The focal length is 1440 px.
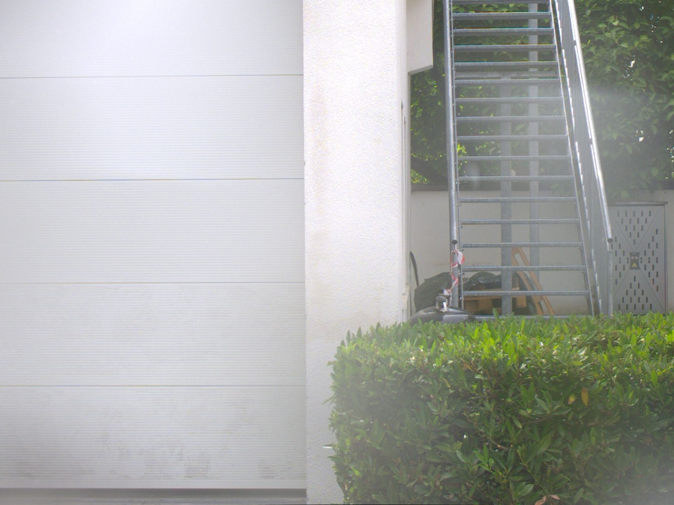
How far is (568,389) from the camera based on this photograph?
5725mm

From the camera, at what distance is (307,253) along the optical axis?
27.9ft

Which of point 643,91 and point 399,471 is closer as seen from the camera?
point 399,471

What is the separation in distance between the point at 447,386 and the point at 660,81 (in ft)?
44.5

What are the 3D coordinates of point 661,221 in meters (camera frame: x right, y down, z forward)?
(4.12, -0.40, 18.24)

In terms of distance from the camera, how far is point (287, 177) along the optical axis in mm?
8484

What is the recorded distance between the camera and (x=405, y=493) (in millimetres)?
5837

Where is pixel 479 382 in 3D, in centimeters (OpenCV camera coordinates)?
(57, 52, 579)

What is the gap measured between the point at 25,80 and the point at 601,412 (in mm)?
4441

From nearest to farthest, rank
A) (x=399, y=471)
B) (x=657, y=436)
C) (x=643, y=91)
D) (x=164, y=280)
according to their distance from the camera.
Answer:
(x=657, y=436)
(x=399, y=471)
(x=164, y=280)
(x=643, y=91)

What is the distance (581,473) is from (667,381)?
1.67ft

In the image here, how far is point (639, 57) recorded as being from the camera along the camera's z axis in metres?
18.2

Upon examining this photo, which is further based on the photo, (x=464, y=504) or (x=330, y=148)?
(x=330, y=148)

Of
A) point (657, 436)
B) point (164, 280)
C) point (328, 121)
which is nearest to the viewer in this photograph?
point (657, 436)

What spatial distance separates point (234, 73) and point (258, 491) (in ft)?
8.08

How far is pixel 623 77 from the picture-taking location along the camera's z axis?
1811 centimetres

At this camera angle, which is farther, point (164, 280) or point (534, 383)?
point (164, 280)

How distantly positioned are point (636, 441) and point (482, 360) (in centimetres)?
70

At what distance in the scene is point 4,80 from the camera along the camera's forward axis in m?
8.63

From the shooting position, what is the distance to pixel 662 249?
59.7ft

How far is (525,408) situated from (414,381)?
47 centimetres

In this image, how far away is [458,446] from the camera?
228 inches

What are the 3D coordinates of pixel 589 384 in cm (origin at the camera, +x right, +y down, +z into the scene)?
(100, 52, 570)
